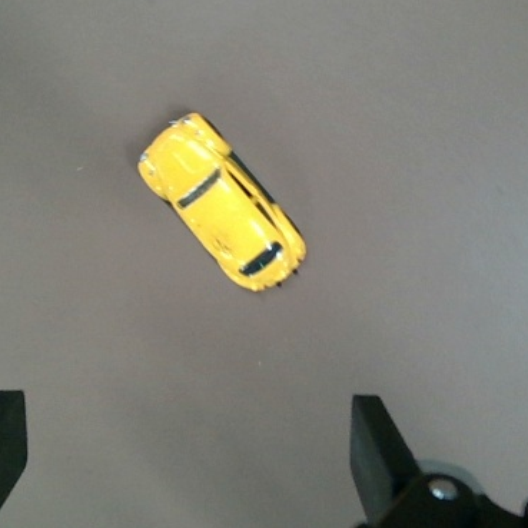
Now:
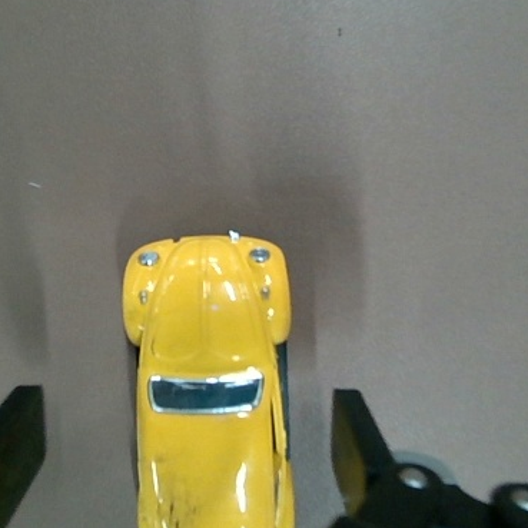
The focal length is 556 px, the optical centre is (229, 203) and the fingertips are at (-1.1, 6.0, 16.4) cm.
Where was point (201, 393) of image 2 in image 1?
[198, 190]
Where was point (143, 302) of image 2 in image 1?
[153, 175]
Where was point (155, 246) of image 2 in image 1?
[144, 152]
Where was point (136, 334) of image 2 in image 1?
[159, 191]
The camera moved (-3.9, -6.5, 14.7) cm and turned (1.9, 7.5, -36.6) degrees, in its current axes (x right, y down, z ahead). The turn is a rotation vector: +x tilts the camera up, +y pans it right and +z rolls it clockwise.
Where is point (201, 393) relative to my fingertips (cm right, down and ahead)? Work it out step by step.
Match in image 1: (198, 190)
Lens distortion: small
With the camera's turn undone = (198, 190) rotated by (-1.9, -7.5, 36.6) degrees = (137, 168)
Disparity in y = 168 - 393 = -225 px
Pixels from centre = 168 - 203 = -35 px
Depth = (focal length × move down - pixels from centre × move ahead) / disparity = (556 × (-6.5) - (-35) × 14.7) / (-225) = (-3614 - (-514.5)) / (-225) = -3099.5 / (-225) = 13.8 cm
Right of the camera = (x - centre x) × depth / focal length = (201 - 229) × 13.8 / 556 = -0.7 cm
Down from the camera = (y - centre y) × depth / focal length = (393 - 203) × 13.8 / 556 = 4.7 cm
From the fingertips = (right, down, depth) - fingertips = (-0.7, 4.7, 13.8) - (-1.1, 6.0, 16.4) = (0.4, -1.3, -2.6) cm
Between the fingers? maybe
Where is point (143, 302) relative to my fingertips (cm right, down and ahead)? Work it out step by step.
Match in image 1: (153, 175)
Lens distortion: small
With the camera's turn undone = (153, 175) rotated by (-1.9, -7.5, 36.6) degrees = (109, 128)
Disparity in y = 128 - 302 = -174 px
Pixels from centre = 128 - 203 = -75 px
Depth = (focal length × move down - pixels from centre × move ahead) / disparity = (556 × (-6.5) - (-75) × 14.7) / (-174) = (-3614 - (-1102.5)) / (-174) = -2511.5 / (-174) = 14.4 cm
Right of the camera = (x - centre x) × depth / focal length = (143 - 229) × 14.4 / 556 = -2.2 cm
Down from the camera = (y - centre y) × depth / focal length = (302 - 203) × 14.4 / 556 = 2.6 cm
From the fingertips = (right, down, depth) - fingertips = (-2.2, 2.6, 14.4) - (-1.1, 6.0, 16.4) = (-1.1, -3.4, -2.0) cm
Between the fingers? no
